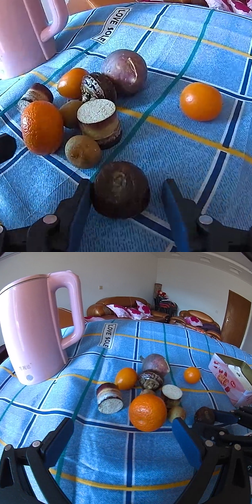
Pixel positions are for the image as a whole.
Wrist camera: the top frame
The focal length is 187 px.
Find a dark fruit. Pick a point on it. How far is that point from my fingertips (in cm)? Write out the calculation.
Where the fingertips would meet: at (127, 186), depth ≈ 12.9 cm
Dark fruit: at (121, 189), depth ≈ 10.4 cm
Forward = object depth − fingertip depth = 10.4 − 12.9 = -2.5 cm
Right of the fingertips ≈ -0.4 cm
Down from the fingertips ≈ -0.5 cm
Total distance = √(forward² + right² + down²) = √((-2.5)² + (-0.4)² + (-0.5)²) = 2.6 cm
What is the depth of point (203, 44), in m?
0.22
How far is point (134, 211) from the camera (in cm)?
10.3
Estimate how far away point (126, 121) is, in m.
0.17
